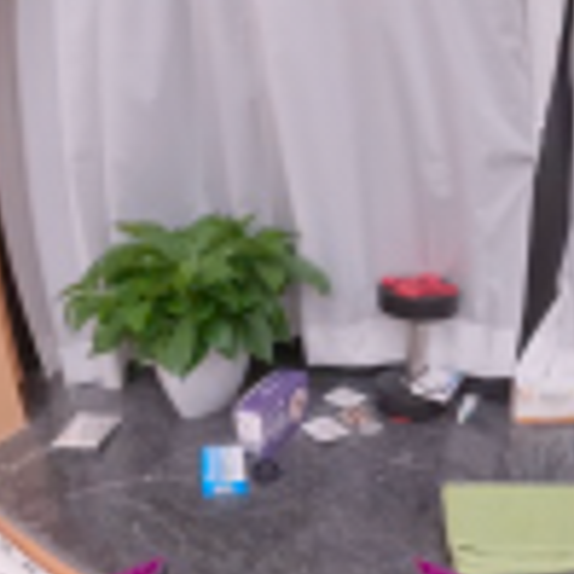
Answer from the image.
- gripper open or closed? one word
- open
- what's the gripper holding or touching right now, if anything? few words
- nothing
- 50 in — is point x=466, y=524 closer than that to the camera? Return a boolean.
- true
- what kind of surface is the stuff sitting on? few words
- dark grey, stone-like surface
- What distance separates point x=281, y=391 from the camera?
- Roughly 36.4 in.
